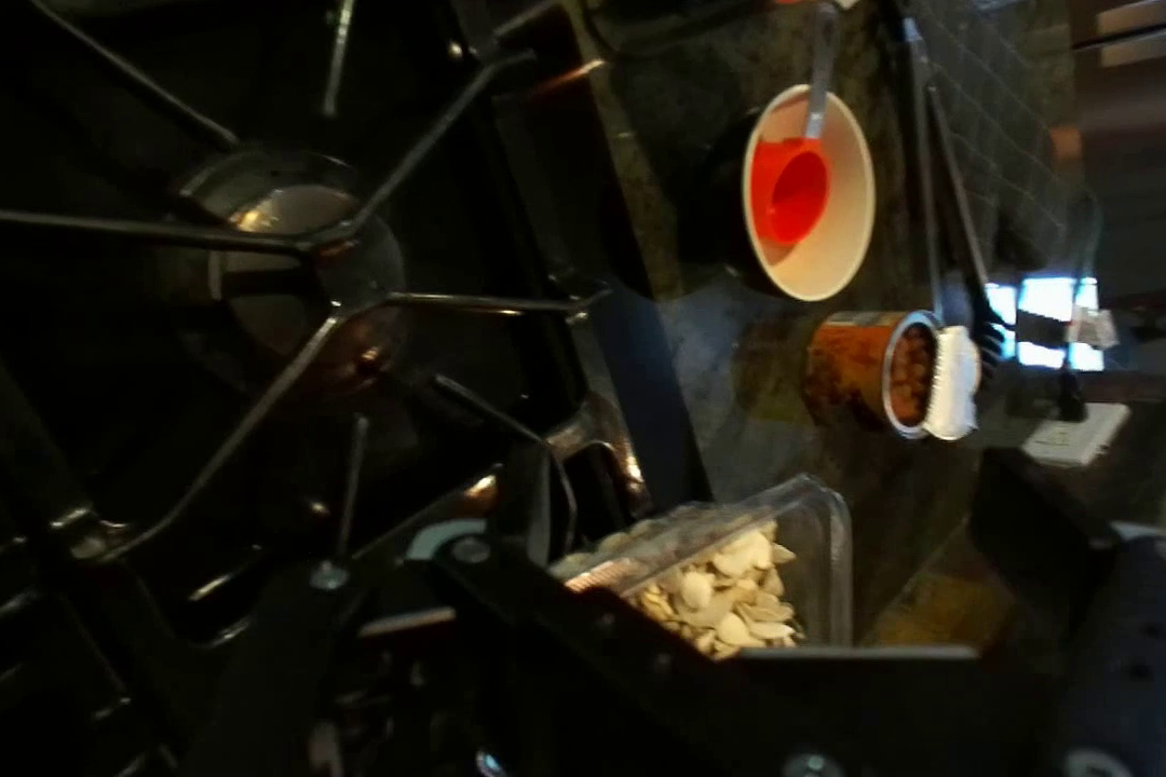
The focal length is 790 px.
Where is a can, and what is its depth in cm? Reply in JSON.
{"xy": [854, 379], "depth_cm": 50.6}
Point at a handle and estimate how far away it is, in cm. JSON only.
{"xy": [825, 57], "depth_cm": 41.5}
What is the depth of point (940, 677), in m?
0.092
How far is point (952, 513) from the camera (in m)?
0.697
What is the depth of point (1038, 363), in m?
0.768
